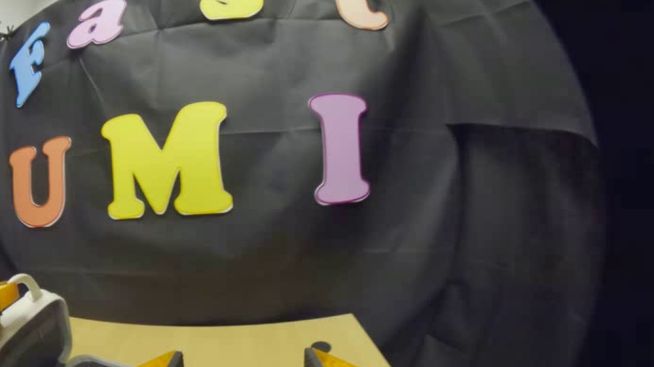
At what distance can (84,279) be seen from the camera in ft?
2.291

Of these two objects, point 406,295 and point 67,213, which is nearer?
point 67,213

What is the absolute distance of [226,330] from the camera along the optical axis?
0.773 m

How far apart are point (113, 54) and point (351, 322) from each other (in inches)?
46.97

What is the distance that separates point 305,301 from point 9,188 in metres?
1.107

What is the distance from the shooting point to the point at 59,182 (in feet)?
2.261

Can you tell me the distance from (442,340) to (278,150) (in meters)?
0.937

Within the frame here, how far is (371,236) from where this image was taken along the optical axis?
35.28 inches

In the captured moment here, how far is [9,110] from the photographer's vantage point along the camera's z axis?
25.39 inches

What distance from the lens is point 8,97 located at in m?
0.641

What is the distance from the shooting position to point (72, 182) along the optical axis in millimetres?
703

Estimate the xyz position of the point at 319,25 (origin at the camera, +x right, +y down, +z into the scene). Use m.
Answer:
(0.019, -0.557, 0.854)

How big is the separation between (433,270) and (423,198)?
0.270 m

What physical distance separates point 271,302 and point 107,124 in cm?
76.7

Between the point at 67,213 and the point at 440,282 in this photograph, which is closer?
the point at 67,213

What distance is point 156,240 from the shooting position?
747mm

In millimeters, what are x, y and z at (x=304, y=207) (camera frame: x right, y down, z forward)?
(-59, 72, 838)

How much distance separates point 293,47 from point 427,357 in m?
1.279

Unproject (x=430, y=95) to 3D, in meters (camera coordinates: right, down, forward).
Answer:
(0.354, -0.338, 0.960)

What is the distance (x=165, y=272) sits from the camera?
2.481 feet
